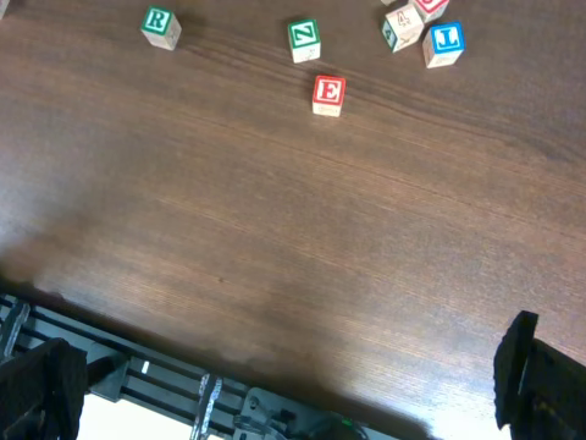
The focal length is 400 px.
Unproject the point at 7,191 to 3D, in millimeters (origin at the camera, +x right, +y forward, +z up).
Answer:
(-342, 452, 34)

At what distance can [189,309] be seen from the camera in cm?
42.8

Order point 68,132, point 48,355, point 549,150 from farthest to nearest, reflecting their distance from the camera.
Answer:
point 68,132 → point 549,150 → point 48,355

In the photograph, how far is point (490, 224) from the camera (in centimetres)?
42.3

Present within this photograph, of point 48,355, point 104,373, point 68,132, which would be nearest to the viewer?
point 48,355

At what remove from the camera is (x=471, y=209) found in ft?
1.397

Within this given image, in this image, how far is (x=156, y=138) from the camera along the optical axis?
0.450 m

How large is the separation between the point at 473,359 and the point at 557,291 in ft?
0.360

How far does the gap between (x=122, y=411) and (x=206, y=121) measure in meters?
0.332

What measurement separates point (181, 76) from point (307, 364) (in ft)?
1.162

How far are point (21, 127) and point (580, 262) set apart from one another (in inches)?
25.26

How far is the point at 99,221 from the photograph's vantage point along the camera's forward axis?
443 millimetres

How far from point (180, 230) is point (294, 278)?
138mm

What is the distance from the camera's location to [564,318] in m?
0.410

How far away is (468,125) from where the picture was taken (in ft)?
1.429

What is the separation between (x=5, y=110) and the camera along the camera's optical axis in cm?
46.3

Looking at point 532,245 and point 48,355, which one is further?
point 532,245

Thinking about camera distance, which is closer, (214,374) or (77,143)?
(214,374)

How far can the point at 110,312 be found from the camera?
0.431 metres

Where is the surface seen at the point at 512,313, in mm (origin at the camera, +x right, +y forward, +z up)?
(221, 413, -95)

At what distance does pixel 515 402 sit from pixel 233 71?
17.30 inches

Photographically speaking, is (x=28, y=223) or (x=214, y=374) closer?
(x=214, y=374)

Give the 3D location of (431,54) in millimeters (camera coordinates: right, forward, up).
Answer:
(146, 427, 175)
